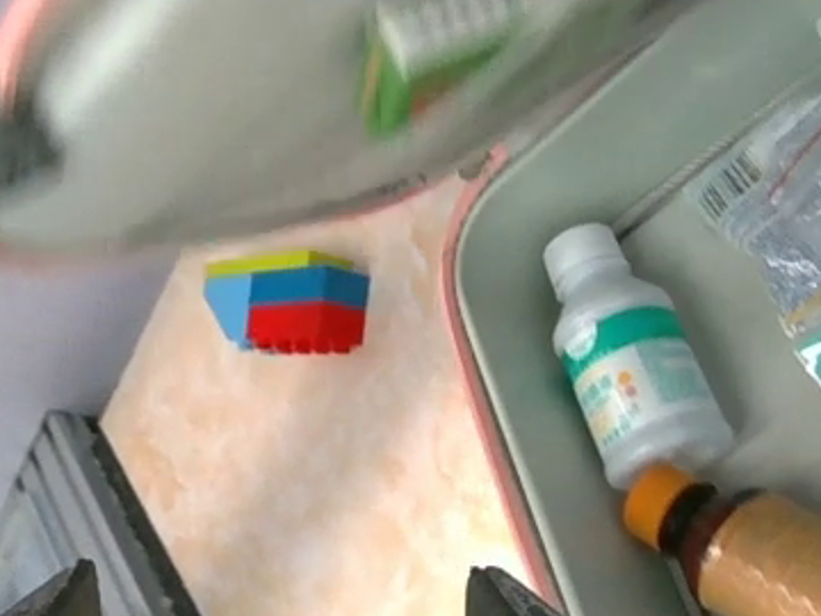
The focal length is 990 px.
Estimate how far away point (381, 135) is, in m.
0.240
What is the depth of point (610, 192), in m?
0.382
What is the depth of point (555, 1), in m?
0.218
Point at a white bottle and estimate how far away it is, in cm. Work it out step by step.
Position in the image: (646, 402)
Opposite edges: (571, 375), (680, 330)
Span in pixels = √((680 - 571)² + (375 - 330)²) = 118 px
Physical span ≈ 4.1 cm
Distance from the camera = focal length × physical span / span in pixels = 990 × 4.1 / 118 = 34.4 cm
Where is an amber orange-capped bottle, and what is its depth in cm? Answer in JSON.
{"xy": [787, 573], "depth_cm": 29.8}
